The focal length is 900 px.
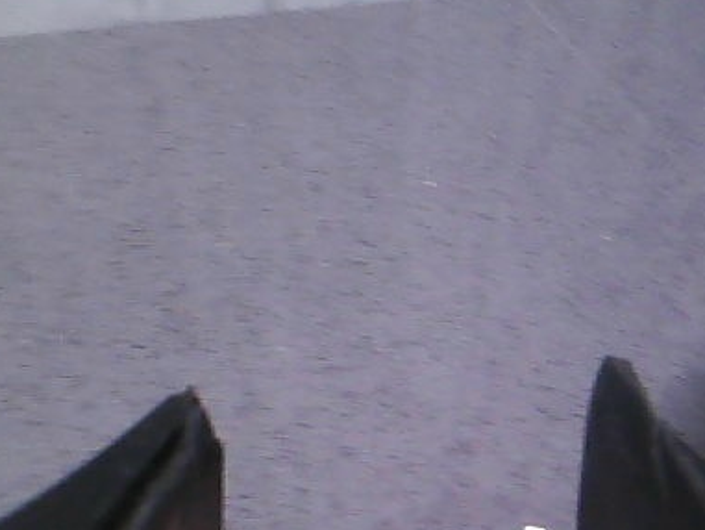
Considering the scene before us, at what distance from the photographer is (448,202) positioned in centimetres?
50.0

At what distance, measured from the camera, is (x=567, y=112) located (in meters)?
0.572

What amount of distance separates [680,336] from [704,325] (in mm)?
16

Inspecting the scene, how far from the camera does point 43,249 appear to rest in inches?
18.04

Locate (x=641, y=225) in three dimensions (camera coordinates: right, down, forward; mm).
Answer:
(161, -22, 495)

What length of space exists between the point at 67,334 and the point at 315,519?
0.147 m

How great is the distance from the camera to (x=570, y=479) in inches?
14.64

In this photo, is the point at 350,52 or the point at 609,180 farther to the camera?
the point at 350,52

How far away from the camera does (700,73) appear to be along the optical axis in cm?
61.8

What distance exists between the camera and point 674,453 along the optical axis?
0.096 metres

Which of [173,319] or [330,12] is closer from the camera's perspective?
[173,319]

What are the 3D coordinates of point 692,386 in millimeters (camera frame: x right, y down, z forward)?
(157, 56, 411)

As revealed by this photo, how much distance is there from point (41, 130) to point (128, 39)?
0.106 m

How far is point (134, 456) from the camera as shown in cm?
9.7

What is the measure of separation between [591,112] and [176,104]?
0.849ft

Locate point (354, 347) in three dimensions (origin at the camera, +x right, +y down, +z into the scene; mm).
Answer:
(1, 38, 420)

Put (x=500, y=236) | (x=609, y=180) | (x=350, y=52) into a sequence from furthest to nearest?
(x=350, y=52) > (x=609, y=180) > (x=500, y=236)

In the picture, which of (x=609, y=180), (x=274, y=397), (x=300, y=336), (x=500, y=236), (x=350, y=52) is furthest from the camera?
(x=350, y=52)

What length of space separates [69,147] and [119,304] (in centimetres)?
12.7

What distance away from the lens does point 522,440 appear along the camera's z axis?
385 millimetres

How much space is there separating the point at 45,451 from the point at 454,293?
197 millimetres

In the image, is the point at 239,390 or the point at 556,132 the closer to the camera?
the point at 239,390

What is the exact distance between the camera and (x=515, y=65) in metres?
0.608
